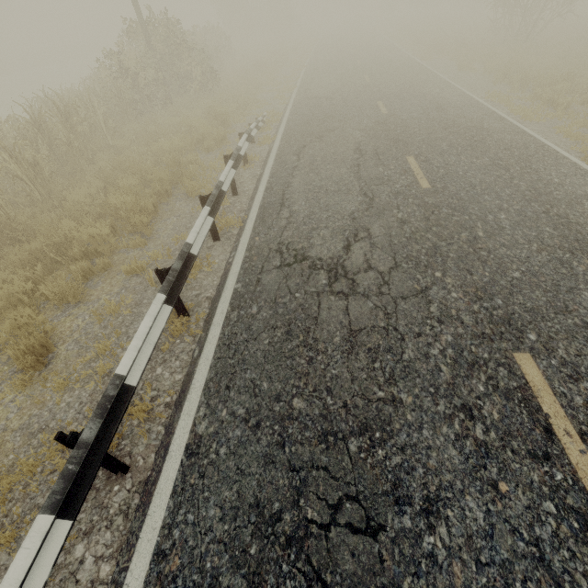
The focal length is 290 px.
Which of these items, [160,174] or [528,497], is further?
[160,174]

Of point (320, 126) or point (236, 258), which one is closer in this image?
point (236, 258)

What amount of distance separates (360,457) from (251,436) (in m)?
1.06

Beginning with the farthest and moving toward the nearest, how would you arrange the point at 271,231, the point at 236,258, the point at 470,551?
the point at 271,231, the point at 236,258, the point at 470,551

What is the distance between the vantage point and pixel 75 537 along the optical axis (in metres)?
2.61

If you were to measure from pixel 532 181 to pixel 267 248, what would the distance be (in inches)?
222

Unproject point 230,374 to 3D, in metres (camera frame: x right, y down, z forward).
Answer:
(-0.76, 0.95, 3.49)

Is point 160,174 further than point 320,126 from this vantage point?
No

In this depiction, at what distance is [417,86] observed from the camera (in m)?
12.9

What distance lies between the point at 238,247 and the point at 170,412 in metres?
3.05

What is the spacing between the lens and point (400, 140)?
27.1 feet

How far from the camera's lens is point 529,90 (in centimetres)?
1191

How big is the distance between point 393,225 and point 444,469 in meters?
3.90

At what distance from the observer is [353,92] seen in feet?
43.0

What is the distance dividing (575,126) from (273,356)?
11.5 m

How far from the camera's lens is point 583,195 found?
18.3 ft

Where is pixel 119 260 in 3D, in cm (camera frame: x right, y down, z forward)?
(-339, -65, 572)

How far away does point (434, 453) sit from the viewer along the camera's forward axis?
8.61 ft

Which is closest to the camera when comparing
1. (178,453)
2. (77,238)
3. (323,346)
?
(178,453)

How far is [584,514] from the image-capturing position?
2.23 metres

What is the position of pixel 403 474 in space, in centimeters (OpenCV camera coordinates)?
(95, 156, 254)

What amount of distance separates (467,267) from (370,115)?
8394mm
